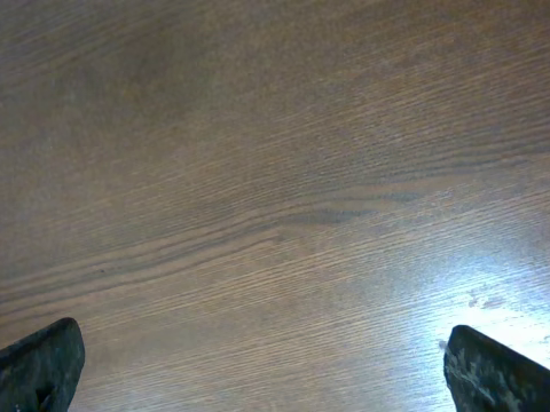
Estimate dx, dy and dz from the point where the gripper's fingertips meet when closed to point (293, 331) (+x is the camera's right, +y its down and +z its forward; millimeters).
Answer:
(16, 59, 184)

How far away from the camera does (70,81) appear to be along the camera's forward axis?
27.6 centimetres

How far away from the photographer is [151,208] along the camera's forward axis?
279 mm

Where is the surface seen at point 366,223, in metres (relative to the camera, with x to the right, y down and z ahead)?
(0.064, 0.013, 0.266)

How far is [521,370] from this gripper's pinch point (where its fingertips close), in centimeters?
5.5

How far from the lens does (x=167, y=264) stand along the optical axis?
28.2 cm

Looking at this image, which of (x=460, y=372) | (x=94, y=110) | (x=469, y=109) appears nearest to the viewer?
(x=460, y=372)

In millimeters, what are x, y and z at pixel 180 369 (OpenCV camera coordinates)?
(-74, 128, 290)

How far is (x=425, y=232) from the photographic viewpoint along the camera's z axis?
0.263 meters

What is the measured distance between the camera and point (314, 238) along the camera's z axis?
270 millimetres

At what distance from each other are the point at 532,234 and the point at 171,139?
0.262 metres

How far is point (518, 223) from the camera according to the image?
0.257 meters

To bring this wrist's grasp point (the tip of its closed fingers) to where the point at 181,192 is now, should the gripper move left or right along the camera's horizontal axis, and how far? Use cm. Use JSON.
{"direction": "left", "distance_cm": 6.7}

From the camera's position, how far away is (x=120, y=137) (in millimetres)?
276

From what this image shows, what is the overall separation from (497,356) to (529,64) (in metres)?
0.243

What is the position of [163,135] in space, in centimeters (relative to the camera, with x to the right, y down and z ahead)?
(-8.3, -5.2, 27.3)

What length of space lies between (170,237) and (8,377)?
8.51 inches

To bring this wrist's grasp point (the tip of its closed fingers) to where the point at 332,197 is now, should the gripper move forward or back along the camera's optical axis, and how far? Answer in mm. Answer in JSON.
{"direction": "forward", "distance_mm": 171}

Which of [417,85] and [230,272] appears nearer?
[417,85]

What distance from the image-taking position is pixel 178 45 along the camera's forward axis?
10.46 inches

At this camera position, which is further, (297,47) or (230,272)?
(230,272)

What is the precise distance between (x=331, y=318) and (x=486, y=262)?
4.53 inches

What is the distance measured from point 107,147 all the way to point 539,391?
0.934 ft

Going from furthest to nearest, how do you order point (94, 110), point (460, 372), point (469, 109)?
point (94, 110) > point (469, 109) > point (460, 372)

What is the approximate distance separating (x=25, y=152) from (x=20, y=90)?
0.047 m

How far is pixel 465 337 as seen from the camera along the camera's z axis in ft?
0.289

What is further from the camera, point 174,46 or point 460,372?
point 174,46
